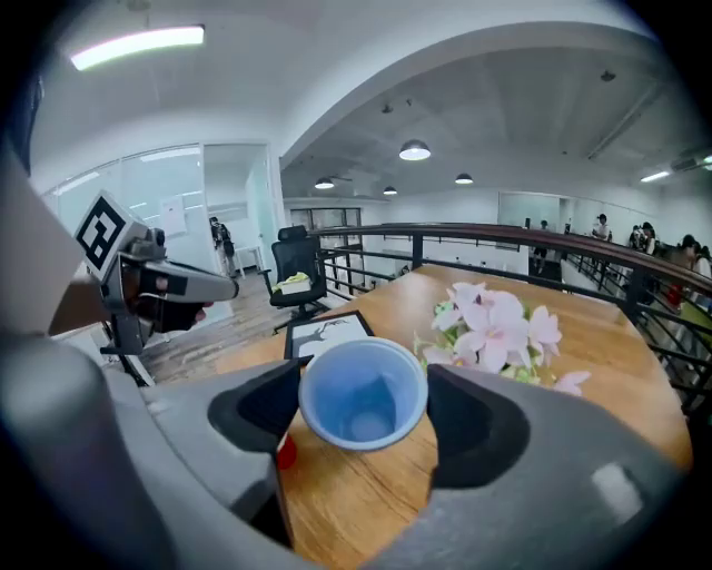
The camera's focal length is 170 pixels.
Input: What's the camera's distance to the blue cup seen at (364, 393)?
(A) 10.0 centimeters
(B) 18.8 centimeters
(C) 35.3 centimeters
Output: A
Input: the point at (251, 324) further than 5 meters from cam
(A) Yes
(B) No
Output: B
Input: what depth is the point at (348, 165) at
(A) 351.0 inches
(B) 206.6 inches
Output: B
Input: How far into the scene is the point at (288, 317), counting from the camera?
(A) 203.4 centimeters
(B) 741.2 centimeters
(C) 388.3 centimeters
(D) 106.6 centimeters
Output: A
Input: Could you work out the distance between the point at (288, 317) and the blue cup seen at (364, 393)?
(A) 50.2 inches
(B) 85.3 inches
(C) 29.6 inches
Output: B
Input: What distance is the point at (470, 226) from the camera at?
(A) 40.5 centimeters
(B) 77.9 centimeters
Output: B
